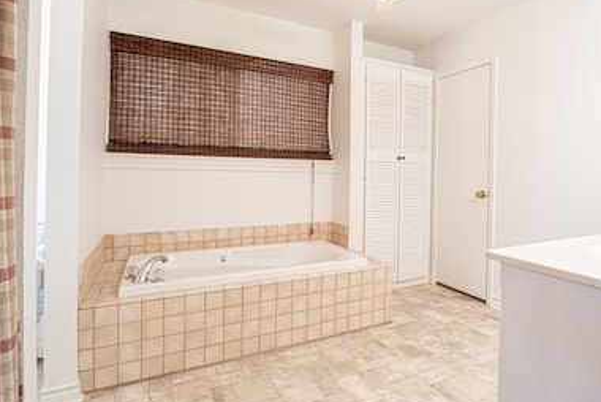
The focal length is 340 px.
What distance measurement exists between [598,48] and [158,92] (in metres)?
3.09

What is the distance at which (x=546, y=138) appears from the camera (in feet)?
7.05

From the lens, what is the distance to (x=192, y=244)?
3.04 metres

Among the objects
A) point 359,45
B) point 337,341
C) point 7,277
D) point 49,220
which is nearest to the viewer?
point 7,277

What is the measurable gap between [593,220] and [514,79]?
1.20 meters

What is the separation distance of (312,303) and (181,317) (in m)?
0.78

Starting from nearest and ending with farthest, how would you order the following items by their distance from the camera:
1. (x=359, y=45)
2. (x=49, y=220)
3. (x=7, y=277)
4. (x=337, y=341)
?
1. (x=7, y=277)
2. (x=49, y=220)
3. (x=337, y=341)
4. (x=359, y=45)

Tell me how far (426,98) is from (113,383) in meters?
3.17

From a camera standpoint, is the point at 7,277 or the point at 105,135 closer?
the point at 7,277

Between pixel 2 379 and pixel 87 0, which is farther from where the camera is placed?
pixel 87 0

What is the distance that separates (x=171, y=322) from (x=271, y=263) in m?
1.10

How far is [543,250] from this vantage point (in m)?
0.90

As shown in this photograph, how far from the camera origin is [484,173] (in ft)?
8.85

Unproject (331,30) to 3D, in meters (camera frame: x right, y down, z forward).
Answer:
(0.34, -1.70, 3.23)

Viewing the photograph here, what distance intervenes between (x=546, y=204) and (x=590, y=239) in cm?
142

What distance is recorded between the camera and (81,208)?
6.80 ft

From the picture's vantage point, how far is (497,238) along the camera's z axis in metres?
2.60

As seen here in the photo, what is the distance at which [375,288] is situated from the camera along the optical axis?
101 inches

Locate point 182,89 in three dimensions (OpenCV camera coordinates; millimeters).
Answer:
(-857, -890, 2809)

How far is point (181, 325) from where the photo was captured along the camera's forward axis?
2180mm

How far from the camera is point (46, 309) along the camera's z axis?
1975 mm

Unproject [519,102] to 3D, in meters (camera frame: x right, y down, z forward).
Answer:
(1.73, -0.78, 2.32)

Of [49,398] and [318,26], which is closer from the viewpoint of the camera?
[49,398]
